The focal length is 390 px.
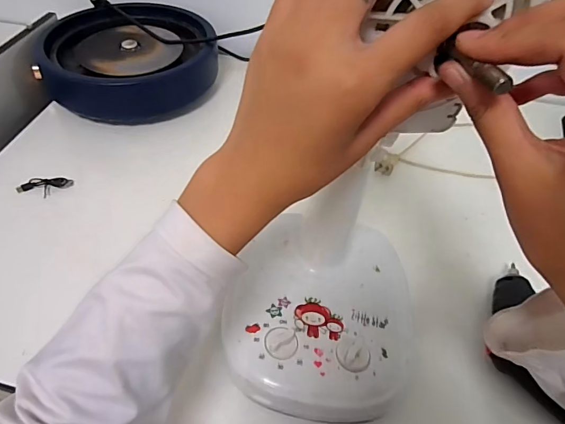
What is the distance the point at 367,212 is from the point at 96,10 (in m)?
0.617

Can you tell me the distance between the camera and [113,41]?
0.663m

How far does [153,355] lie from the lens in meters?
0.208

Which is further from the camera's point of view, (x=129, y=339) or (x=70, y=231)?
(x=70, y=231)

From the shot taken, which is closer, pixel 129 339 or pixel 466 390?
pixel 129 339

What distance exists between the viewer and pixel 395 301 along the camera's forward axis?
40.9cm

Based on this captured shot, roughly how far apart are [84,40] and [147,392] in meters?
0.662

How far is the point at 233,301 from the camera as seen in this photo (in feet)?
1.278

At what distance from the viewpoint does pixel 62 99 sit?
2.012 ft

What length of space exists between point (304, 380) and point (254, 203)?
8.42 inches

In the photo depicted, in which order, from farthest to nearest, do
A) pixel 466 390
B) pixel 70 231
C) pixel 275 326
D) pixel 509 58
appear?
1. pixel 70 231
2. pixel 466 390
3. pixel 275 326
4. pixel 509 58

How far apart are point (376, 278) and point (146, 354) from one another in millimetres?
278

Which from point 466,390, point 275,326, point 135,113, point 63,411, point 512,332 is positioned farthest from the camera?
point 135,113

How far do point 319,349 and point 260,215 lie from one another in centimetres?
20.7

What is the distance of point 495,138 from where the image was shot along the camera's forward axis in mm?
177

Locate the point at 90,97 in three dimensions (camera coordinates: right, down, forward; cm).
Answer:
(-30.1, -18.0, 58.7)

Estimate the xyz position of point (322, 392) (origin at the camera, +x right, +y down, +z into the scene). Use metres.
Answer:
(0.033, 0.157, 0.343)

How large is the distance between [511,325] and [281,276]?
20.8 centimetres

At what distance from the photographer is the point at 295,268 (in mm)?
419

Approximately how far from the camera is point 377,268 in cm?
43.3

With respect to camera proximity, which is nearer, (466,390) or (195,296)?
(195,296)

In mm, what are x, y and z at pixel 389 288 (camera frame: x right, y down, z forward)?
(111, 79, 420)

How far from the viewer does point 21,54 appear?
62.2cm
